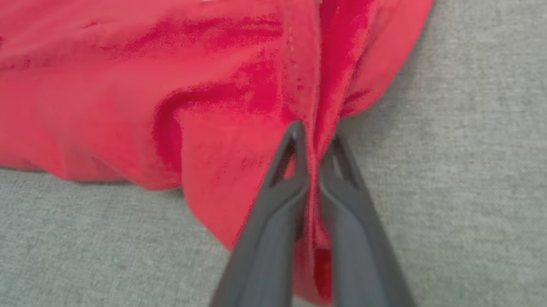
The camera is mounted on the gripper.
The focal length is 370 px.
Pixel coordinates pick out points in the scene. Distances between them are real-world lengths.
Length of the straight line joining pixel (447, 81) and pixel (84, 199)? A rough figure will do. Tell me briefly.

The estimated distance from pixel (84, 199) to pixel (447, 81) is 15 centimeters.

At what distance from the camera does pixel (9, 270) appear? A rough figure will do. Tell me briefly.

Pixel (9, 270) is at a depth of 17 centimeters.

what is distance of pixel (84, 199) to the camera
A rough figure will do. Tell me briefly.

The range from the camera to pixel (84, 199) is 17 centimeters.

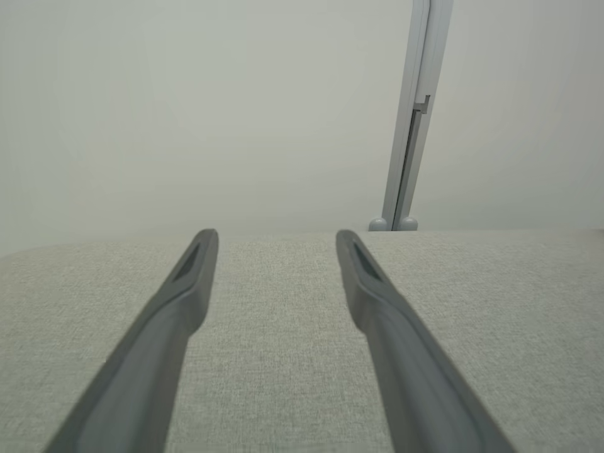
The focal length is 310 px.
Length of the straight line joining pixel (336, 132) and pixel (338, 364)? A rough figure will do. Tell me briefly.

The estimated distance from pixel (338, 364) to pixel (336, 132) is 50 centimeters.

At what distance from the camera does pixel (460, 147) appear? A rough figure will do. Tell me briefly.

Pixel (460, 147) is at a depth of 66 centimeters.

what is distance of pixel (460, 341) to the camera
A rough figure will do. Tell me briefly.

The range from the camera to pixel (460, 341) is 24 centimeters.

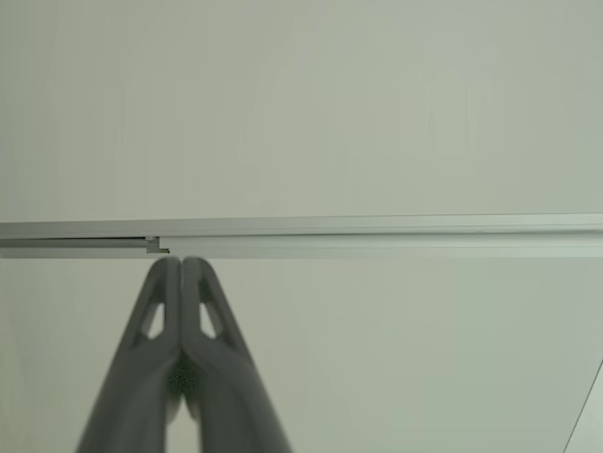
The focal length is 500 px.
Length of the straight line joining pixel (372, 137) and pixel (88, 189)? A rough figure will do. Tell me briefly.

The estimated distance from pixel (88, 189) to pixel (372, 137) is 40 centimeters.

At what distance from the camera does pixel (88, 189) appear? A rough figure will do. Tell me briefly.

Pixel (88, 189) is at a depth of 68 centimeters.

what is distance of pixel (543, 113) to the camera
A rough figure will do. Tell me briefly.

The range from the camera to pixel (543, 113) is 75 centimeters.

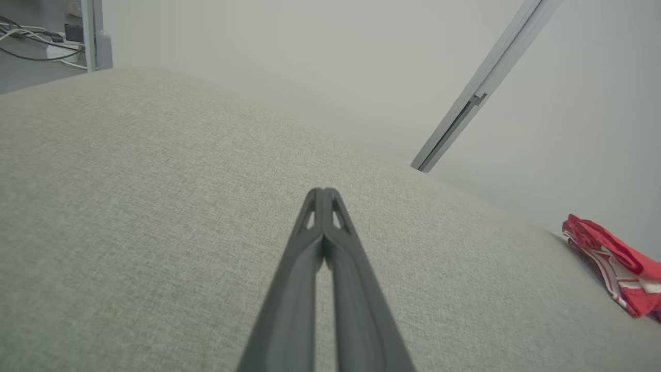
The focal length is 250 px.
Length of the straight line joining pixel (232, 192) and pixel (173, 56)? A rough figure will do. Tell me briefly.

The estimated distance from pixel (173, 56) to pixel (232, 192) is 71 centimeters.

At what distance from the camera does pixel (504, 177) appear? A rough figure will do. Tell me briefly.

Pixel (504, 177) is at a depth of 75 centimeters.

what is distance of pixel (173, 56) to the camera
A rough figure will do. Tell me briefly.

The range from the camera to pixel (173, 56) is 72 centimeters.

